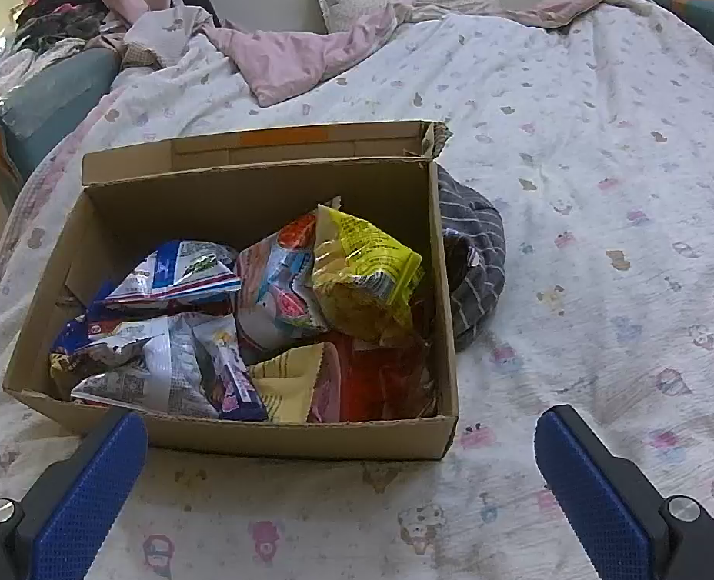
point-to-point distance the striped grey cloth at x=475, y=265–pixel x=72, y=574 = 318 millimetres
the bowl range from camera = not in this picture
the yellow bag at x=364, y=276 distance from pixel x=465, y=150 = 386 millimetres
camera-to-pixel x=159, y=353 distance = 262 millimetres
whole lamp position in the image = not in the image
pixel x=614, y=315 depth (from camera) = 338 millimetres
